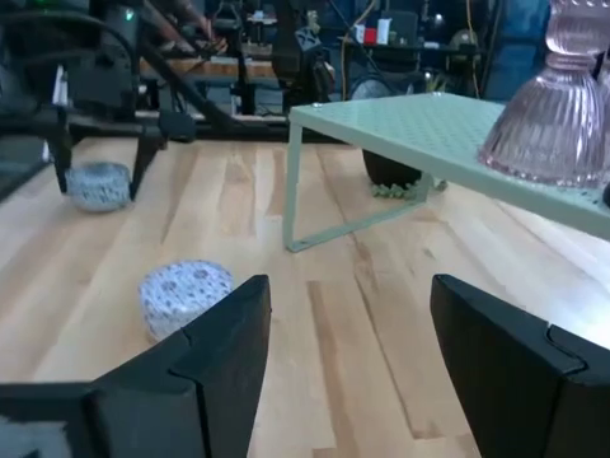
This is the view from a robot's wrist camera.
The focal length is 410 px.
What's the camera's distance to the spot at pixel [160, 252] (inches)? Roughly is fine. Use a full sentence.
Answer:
The distance between the camera and the spot at pixel [160, 252] comes out to 15 in.
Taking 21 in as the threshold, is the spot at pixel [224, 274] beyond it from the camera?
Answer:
No.
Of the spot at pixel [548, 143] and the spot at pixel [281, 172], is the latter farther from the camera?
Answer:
Yes.
